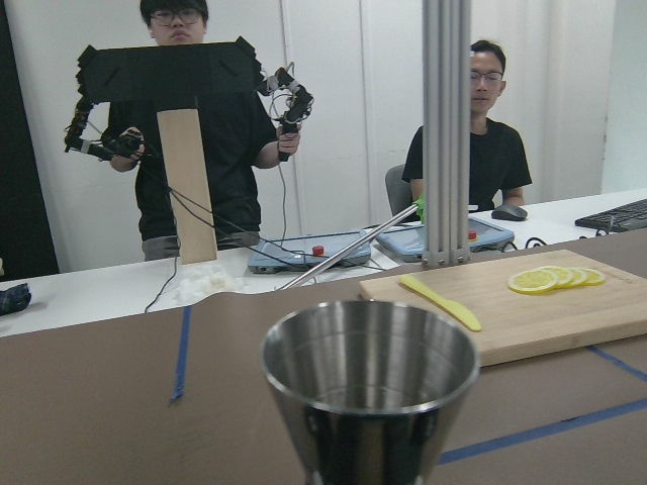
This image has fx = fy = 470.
Is the separation between point (583, 235) and the camera under 0.6 meters?

no

Distance of point (594, 73) from the lens, in metres? Round it.

2.2 meters

From where the camera stands, is point (187, 347) or point (318, 206) closer?

point (187, 347)

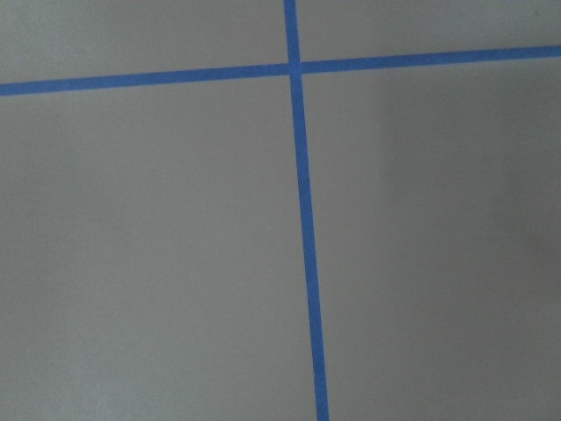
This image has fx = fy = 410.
Is the separation between point (332, 23) and the camera under 0.1 meters?

no

Distance of point (522, 266) from the lens, in metres? Round it.

0.3 meters

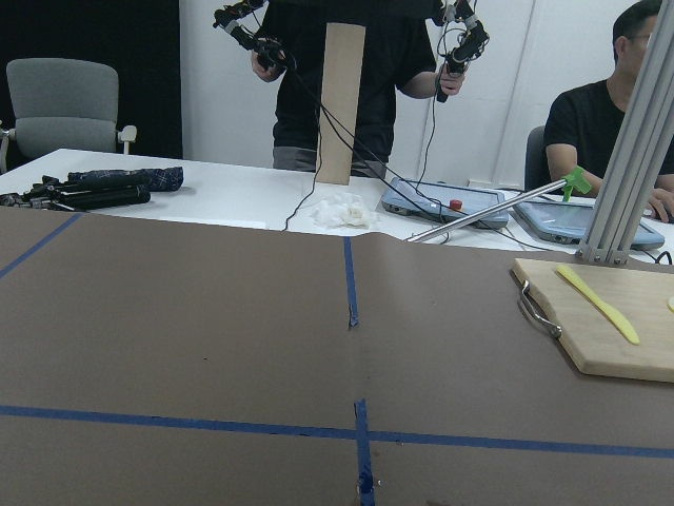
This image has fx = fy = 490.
Is the separation between point (212, 195) and the camera under 0.5 meters?

no

Distance of point (5, 341) from the lens, in metres? Round it.

0.5 meters

